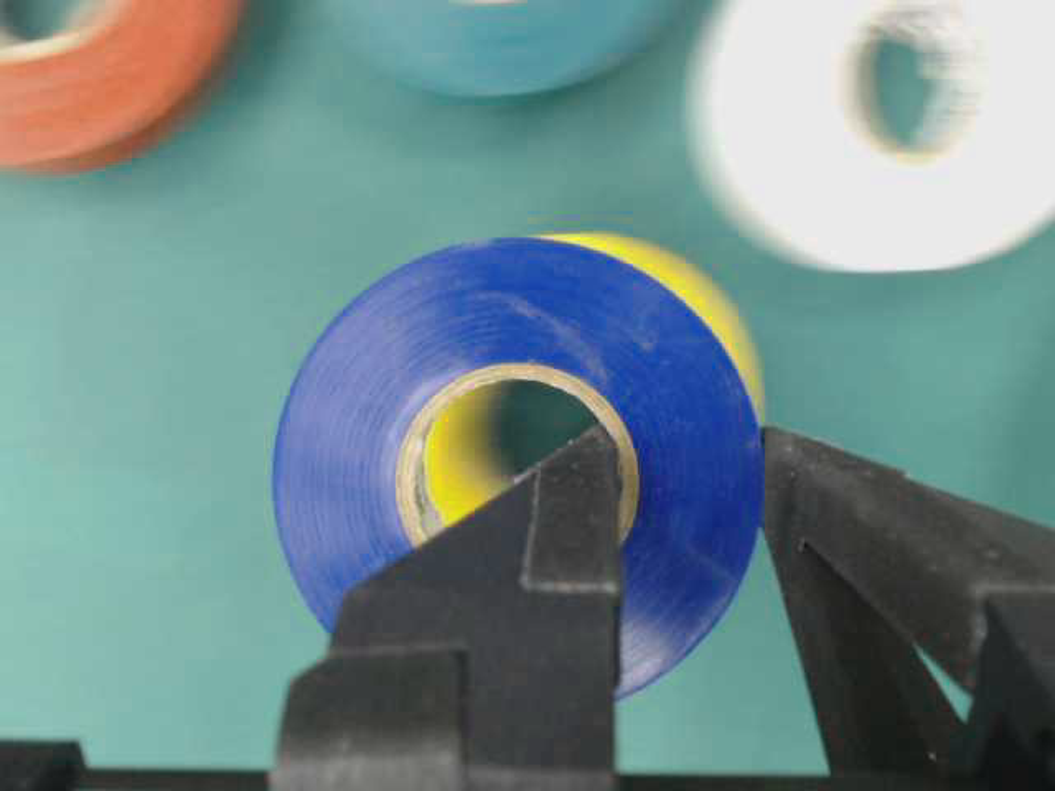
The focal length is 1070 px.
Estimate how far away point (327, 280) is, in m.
0.224
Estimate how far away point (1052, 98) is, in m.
0.213
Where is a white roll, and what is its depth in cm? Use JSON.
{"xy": [872, 132], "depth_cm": 22.6}
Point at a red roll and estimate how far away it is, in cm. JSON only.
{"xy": [98, 74], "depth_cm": 19.9}
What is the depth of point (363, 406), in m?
0.154
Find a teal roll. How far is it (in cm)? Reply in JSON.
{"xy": [495, 35], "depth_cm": 20.5}
